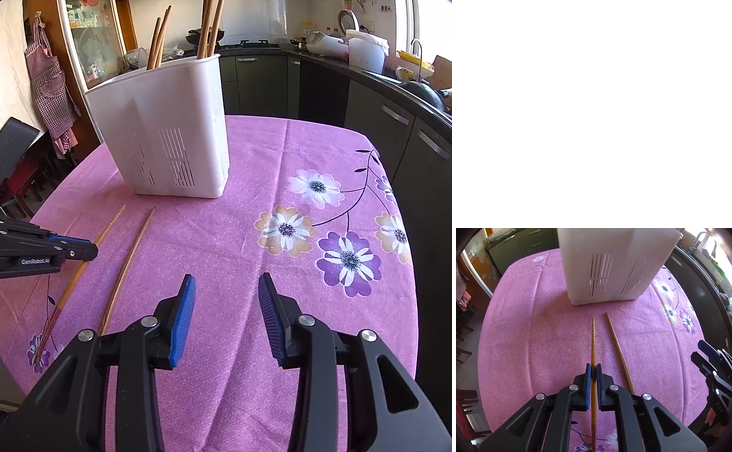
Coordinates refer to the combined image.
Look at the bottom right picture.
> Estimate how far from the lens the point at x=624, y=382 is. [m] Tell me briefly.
Around 0.138 metres.
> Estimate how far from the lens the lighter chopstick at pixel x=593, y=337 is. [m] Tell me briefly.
Around 0.143 metres.
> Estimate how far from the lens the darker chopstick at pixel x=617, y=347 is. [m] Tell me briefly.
Around 0.151 metres.
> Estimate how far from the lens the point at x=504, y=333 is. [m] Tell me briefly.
Around 0.144 metres.
